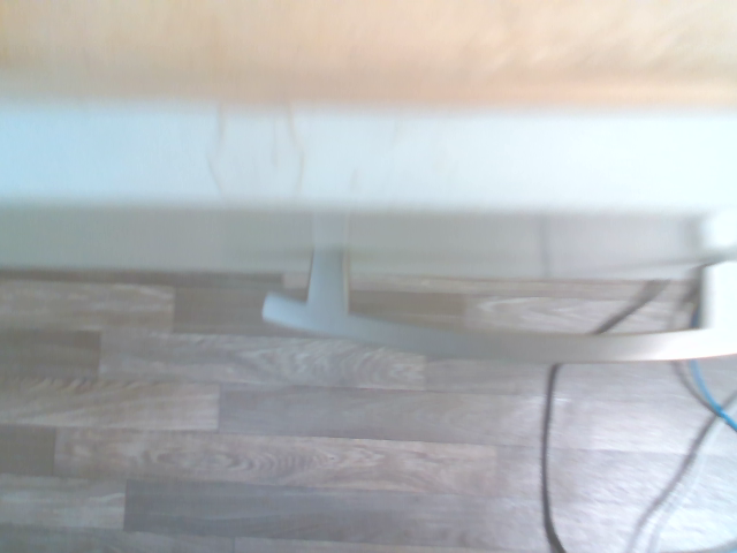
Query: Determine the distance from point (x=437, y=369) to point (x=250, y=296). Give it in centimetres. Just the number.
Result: 27.6
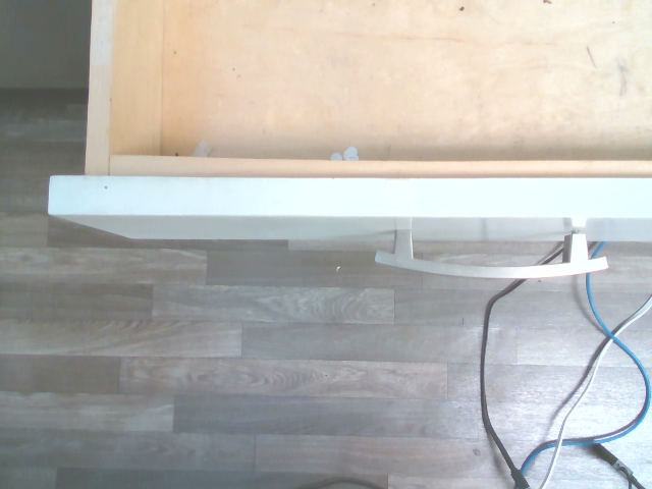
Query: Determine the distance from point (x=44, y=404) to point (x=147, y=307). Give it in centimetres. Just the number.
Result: 25.5
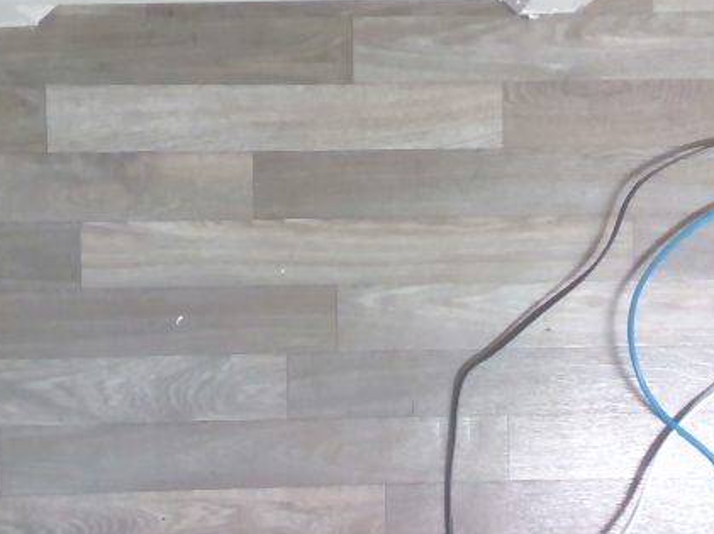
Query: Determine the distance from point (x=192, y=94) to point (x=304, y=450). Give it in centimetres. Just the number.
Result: 37.4
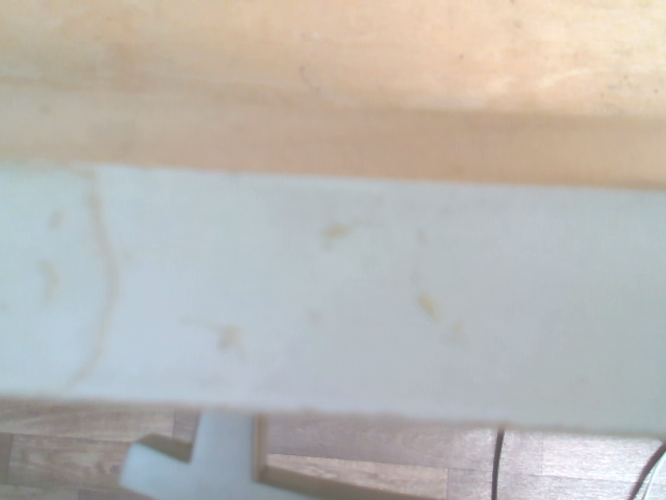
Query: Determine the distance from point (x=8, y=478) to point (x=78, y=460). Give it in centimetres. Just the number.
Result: 10.0
